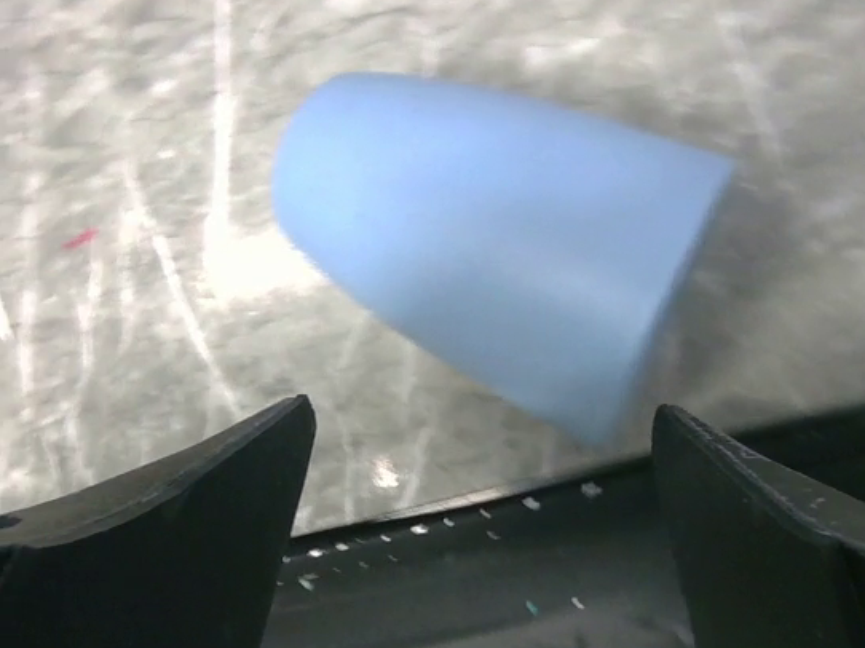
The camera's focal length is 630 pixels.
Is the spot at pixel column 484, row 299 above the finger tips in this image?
Yes.
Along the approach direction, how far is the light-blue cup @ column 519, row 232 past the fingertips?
The forward distance from the fingertips along the gripper's pointing direction to the light-blue cup @ column 519, row 232 is 0.026 m.
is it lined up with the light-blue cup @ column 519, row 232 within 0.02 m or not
No.
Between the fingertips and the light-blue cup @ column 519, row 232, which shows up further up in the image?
The light-blue cup @ column 519, row 232 is further up in the image.
